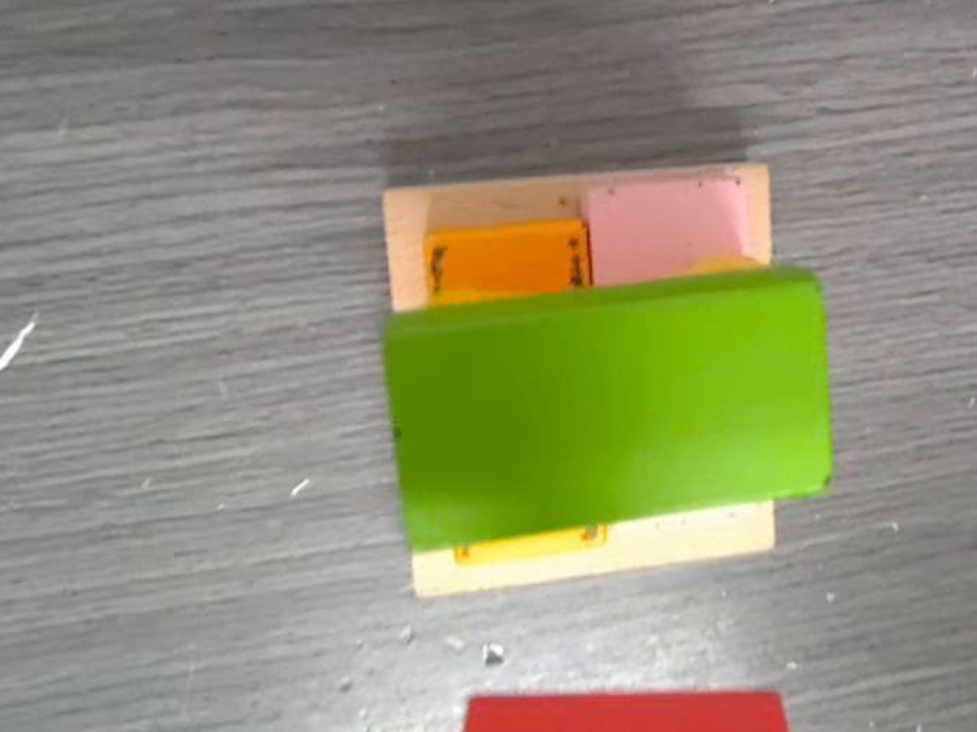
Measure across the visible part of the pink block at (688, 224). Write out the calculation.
Physical span ≈ 2.9 cm
Opposite edges: (587, 239), (745, 216)
Apparent span = √((745 - 587)² + (239 - 216)²) = 160 px
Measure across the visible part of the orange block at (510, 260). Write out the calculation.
Physical span ≈ 2.8 cm
Opposite edges: (427, 270), (586, 252)
Apparent span = √((586 - 427)² + (270 - 252)²) = 160 px
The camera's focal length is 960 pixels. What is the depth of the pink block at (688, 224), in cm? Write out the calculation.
Depth = focal length · physical span / apparent span = 960 · 2.9 / 160 = 17.4 cm
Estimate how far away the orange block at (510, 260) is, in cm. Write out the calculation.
Depth = focal length · physical span / apparent span = 960 · 2.8 / 160 = 16.8 cm
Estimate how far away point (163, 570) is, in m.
0.197
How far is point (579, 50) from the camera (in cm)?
19.4
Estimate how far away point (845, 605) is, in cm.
22.2
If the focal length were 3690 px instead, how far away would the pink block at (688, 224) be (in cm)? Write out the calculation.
Depth = focal length · physical span / apparent span = 3690 · 2.9 / 160 = 66.9 cm
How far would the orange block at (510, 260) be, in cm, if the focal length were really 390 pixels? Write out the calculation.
Depth = focal length · physical span / apparent span = 390 · 2.8 / 160 = 6.8 cm
